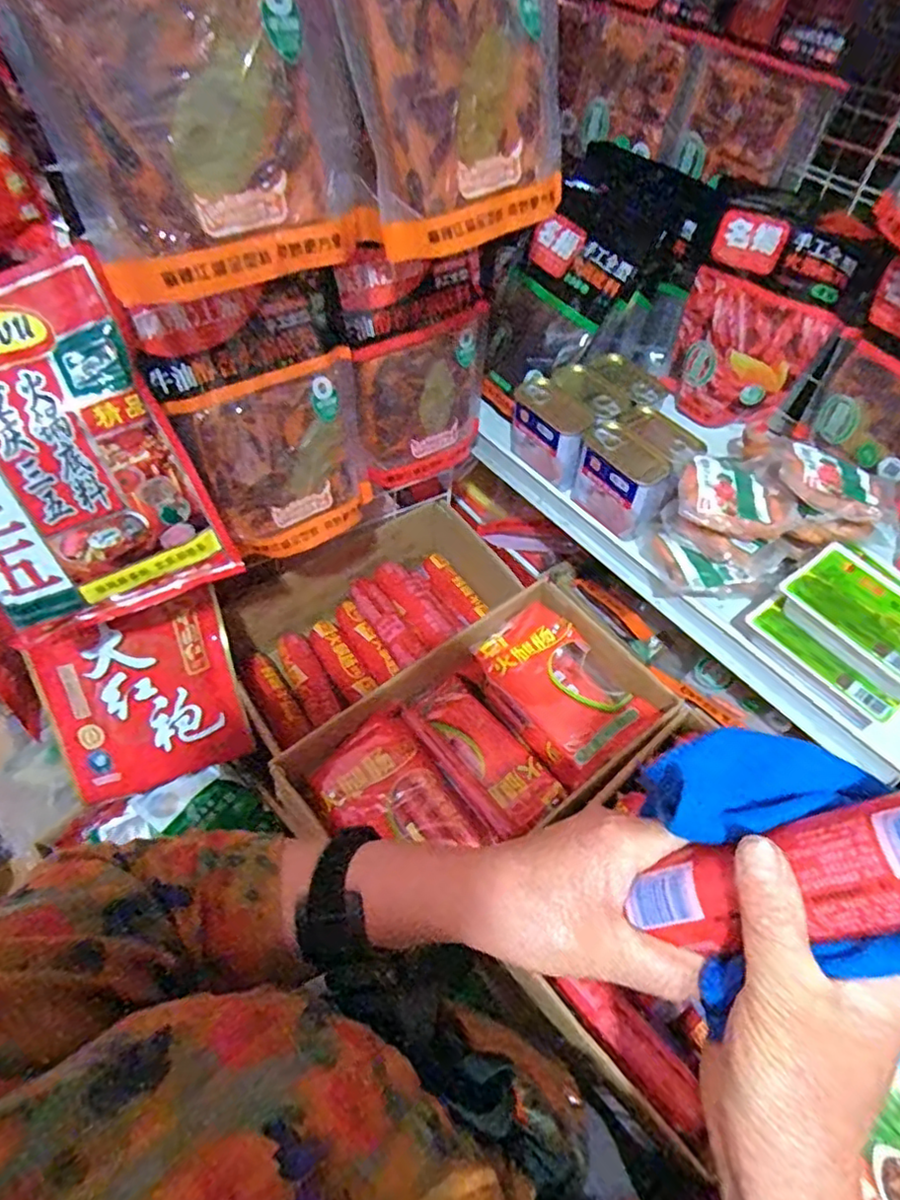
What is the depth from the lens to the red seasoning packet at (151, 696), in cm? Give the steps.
Opposite edges: (42, 709), (232, 654)
Physical span across the line of sight ~ 20.1 cm
Apparent span = sqrt((232 - 42)**2 + (709 - 654)**2) = 198 px
Focal length ~ 630 px
Depth = focal length * physical span / apparent span = 630 * 20.1 / 198 = 64.0 cm
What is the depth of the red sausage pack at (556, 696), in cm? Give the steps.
Opposite edges: (501, 627), (618, 753)
Physical span across the line of sight ~ 18.1 cm
Apparent span = sqrt((618 - 501)**2 + (753 - 627)**2) = 172 px
Depth = focal length * physical span / apparent span = 630 * 18.1 / 172 = 66.3 cm
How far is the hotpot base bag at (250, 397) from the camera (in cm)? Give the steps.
Opposite edges: (230, 292), (291, 556)
Physical span across the line of sight ~ 23.7 cm
Apparent span = sqrt((291 - 230)**2 + (556 - 292)**2) = 271 px
Depth = focal length * physical span / apparent span = 630 * 23.7 / 271 = 55.1 cm
